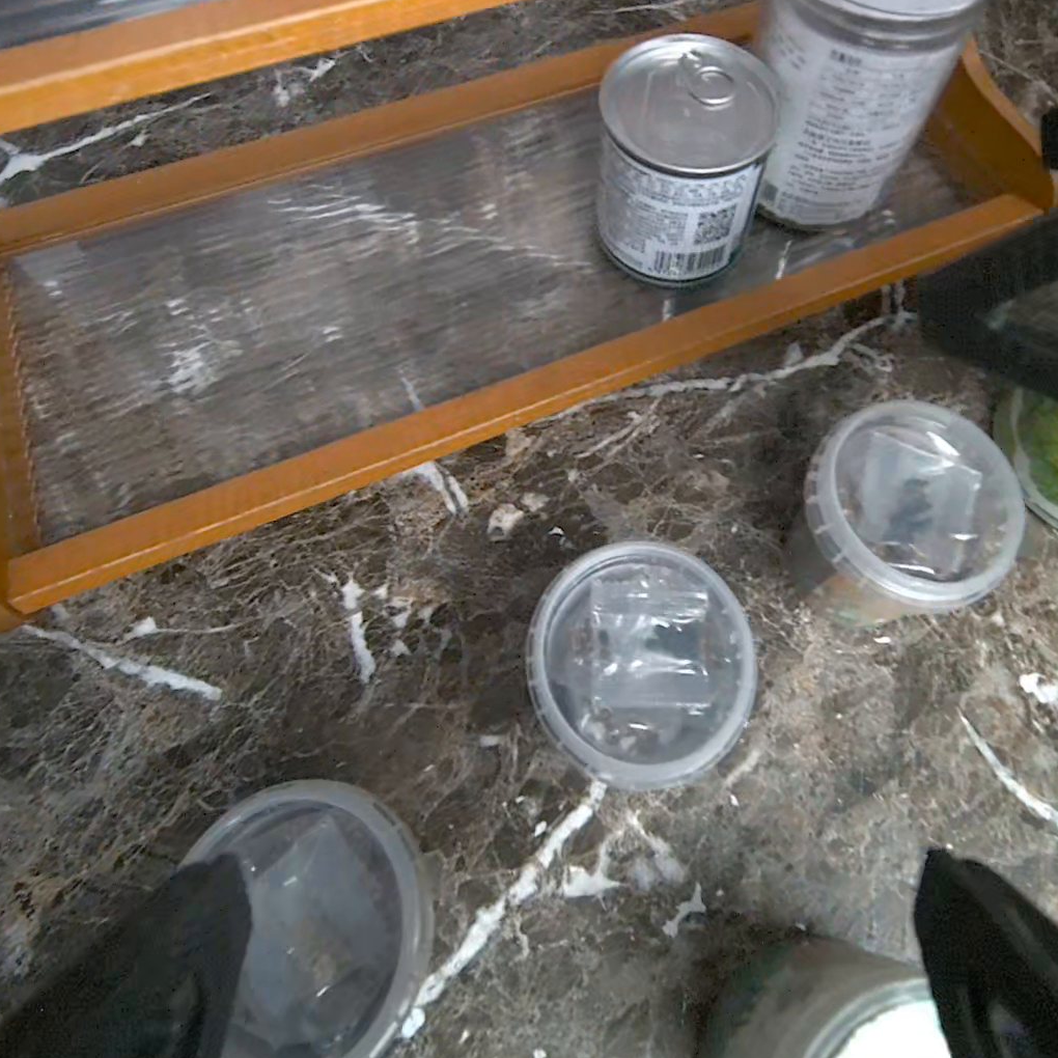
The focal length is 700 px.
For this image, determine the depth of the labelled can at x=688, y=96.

About 28.5 cm from the camera.

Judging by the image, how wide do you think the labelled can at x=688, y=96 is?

About 6.5 cm, judging by the image.

